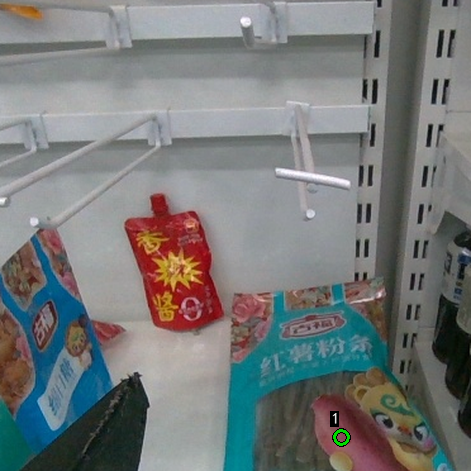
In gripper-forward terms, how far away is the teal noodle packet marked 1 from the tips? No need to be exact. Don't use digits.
twenty-four centimetres

